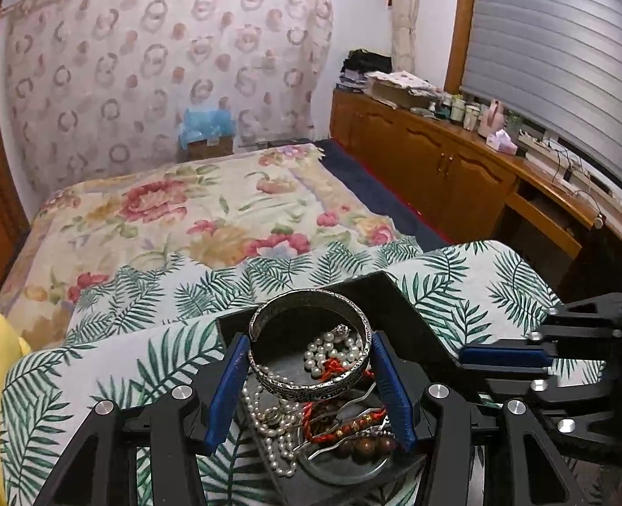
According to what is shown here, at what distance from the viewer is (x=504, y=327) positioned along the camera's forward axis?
24.1cm

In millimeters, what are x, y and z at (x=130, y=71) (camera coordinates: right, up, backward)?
(-1117, 1153, -1173)

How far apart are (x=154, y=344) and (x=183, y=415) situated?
16.2cm

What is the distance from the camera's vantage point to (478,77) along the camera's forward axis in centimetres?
130.0

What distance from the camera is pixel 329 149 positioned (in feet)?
4.341

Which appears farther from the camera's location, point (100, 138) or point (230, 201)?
point (100, 138)

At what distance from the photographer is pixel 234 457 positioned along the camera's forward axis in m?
0.142

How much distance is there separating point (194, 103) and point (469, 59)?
187.0 cm

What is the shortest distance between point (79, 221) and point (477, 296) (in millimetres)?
1141

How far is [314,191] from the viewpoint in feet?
3.310

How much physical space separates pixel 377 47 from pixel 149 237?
2149mm

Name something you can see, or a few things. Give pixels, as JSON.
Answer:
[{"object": "silver bangle", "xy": [311, 340]}, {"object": "pearl strand", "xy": [334, 353]}]

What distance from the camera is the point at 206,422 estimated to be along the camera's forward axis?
0.216ft

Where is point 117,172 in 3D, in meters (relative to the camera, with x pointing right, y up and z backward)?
(-1.333, 0.576, -1.517)

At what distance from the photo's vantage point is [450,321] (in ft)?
0.801

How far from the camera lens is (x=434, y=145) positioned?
1.319 m

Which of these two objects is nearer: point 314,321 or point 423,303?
point 314,321
